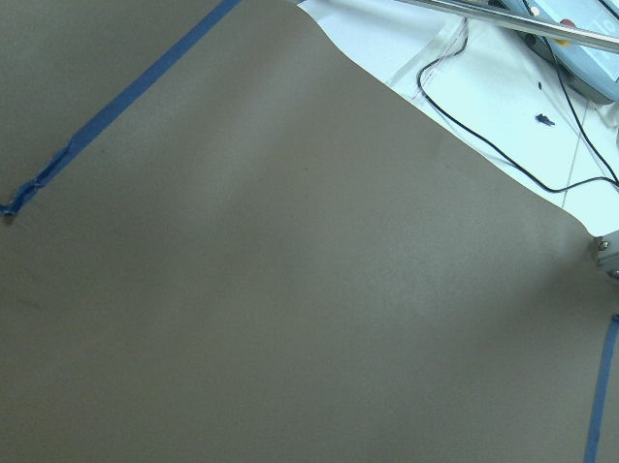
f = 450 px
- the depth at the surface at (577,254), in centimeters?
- I'd say 38.2 cm.
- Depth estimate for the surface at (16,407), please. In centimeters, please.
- 21.1 cm.
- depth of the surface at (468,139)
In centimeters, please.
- It's about 54.3 cm away.
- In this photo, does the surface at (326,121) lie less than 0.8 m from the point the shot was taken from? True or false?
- true
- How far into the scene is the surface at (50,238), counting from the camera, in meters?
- Close to 0.243 m.
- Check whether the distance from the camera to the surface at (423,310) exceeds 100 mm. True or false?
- true
